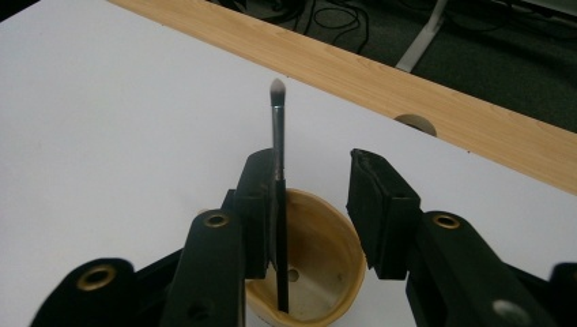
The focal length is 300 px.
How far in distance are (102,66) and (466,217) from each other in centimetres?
41.9

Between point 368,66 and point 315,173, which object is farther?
point 368,66

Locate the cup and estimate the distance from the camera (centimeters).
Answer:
[320, 273], 20.9 centimeters

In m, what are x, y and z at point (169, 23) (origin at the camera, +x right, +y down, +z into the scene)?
(-0.173, -0.203, 0.429)

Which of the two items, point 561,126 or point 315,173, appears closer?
point 315,173

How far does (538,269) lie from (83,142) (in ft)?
1.355

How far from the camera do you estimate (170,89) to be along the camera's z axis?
33.1 centimetres

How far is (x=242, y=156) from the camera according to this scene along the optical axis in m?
0.281

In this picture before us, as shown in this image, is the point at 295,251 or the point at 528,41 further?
the point at 528,41

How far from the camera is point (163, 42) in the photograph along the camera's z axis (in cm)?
37.4

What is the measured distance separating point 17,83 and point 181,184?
10.04 inches

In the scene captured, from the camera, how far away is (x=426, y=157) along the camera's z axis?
27.4 cm

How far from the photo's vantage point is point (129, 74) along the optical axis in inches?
13.60

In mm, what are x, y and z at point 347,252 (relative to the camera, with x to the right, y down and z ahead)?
(35, 53, 176)

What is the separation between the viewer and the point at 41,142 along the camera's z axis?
0.970ft

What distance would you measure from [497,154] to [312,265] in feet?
0.764

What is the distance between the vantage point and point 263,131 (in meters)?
0.296

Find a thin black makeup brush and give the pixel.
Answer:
[276,169]

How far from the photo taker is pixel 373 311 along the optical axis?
0.209 metres
